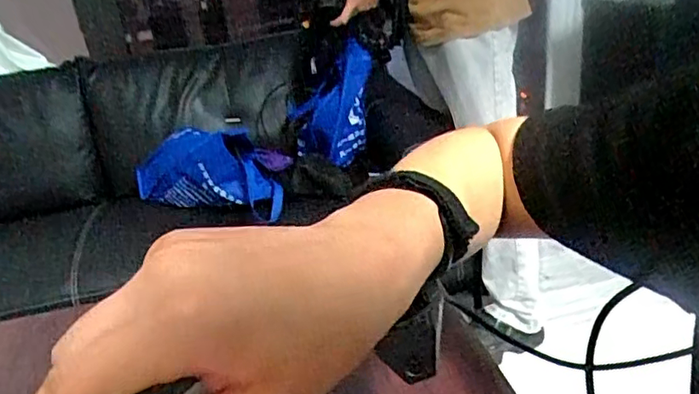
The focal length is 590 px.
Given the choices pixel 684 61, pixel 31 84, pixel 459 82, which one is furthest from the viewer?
pixel 31 84

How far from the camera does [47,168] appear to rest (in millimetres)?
1865

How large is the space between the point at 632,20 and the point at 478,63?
0.571m

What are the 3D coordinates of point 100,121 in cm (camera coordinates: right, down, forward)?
(-79.3, -24.0, 187.0)

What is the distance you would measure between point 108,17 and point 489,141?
184.7 centimetres

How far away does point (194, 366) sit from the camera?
0.177 metres

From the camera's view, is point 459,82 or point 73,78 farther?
point 73,78

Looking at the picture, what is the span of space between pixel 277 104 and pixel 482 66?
0.697 metres

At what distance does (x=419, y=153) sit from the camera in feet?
1.293

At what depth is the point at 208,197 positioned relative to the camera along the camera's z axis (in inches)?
60.04

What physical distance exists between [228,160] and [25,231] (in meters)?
0.952

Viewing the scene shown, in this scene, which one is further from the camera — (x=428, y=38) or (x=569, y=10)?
(x=569, y=10)

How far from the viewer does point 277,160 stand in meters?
1.617

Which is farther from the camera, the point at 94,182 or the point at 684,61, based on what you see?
the point at 94,182

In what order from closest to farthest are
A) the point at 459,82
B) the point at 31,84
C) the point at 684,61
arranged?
the point at 459,82, the point at 684,61, the point at 31,84

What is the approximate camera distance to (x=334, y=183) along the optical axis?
5.334 feet

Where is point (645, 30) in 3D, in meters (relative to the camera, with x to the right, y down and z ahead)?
(0.790, -0.444, 1.566)

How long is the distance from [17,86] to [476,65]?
140.6 cm

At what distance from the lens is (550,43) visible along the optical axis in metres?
1.964

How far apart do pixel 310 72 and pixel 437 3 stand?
447mm

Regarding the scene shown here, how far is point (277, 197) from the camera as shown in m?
1.539

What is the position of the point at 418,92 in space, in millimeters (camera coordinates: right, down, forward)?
(201, -306, 1721)

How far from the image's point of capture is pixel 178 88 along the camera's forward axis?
1.712 metres
